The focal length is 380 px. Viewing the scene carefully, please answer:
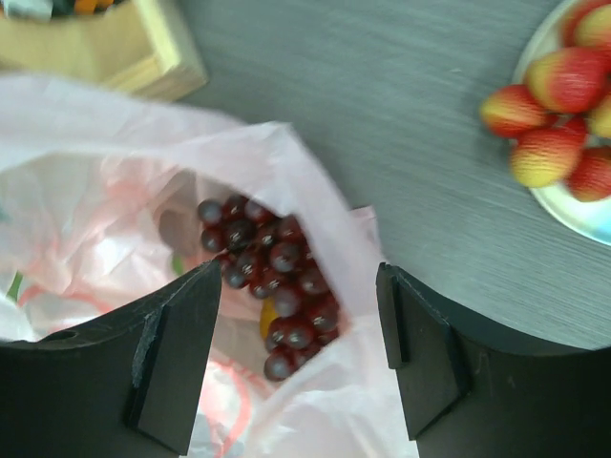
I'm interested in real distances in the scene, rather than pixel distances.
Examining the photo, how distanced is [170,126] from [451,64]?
8.76 inches

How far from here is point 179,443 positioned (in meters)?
0.105

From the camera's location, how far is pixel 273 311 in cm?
28.5

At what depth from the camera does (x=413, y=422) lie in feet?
0.357

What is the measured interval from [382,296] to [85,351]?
0.108m

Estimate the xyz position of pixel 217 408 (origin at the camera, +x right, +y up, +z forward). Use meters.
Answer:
(-0.059, -0.118, 0.244)

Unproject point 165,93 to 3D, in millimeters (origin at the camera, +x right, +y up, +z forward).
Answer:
(-118, 113, 310)

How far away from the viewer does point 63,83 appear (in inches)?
6.60

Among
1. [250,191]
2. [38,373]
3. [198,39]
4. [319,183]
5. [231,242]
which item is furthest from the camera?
[198,39]

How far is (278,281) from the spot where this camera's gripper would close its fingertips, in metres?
0.102

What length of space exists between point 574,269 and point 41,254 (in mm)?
372

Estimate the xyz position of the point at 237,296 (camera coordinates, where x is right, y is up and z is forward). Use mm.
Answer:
(-58, -57, 313)

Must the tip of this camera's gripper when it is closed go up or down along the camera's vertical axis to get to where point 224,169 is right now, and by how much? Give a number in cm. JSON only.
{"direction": "up", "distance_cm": 5.1}

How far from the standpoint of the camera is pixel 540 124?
0.795 feet

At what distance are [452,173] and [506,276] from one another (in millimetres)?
95

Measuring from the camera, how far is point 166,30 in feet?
0.904

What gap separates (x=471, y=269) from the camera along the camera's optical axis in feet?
1.002

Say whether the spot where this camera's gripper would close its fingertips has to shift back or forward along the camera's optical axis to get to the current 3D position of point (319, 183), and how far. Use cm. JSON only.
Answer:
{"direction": "forward", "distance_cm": 5.7}

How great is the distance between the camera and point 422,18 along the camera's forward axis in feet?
0.962

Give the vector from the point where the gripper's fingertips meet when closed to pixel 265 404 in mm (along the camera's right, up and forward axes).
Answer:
(-20, -78, 54)

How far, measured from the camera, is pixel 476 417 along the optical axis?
6.9 centimetres

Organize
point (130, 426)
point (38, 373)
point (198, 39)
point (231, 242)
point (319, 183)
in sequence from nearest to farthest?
point (38, 373), point (130, 426), point (319, 183), point (231, 242), point (198, 39)

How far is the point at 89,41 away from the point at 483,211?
1.238ft

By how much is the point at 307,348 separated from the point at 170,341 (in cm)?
16.3

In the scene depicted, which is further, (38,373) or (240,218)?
(240,218)

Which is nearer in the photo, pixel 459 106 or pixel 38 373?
pixel 38 373

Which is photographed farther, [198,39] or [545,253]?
[198,39]
